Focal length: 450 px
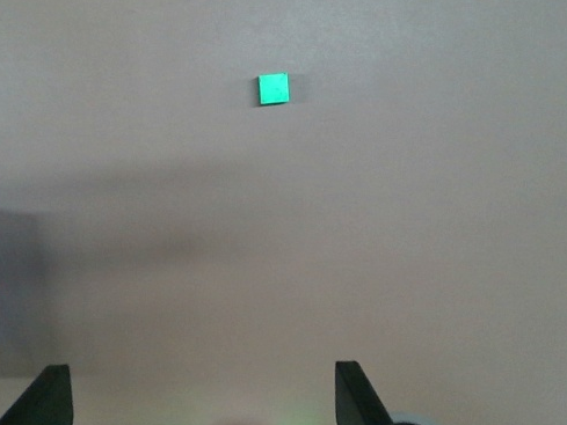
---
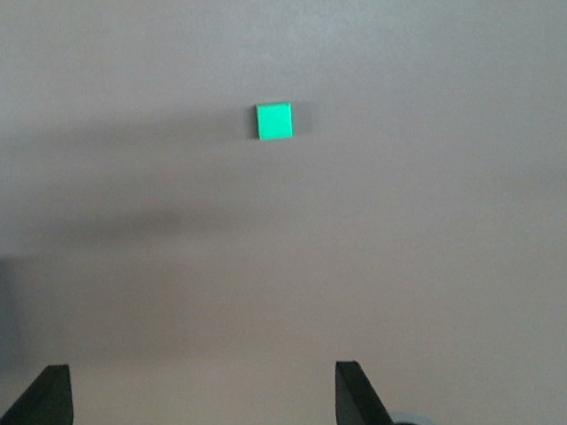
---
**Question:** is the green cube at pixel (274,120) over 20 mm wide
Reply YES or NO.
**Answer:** YES

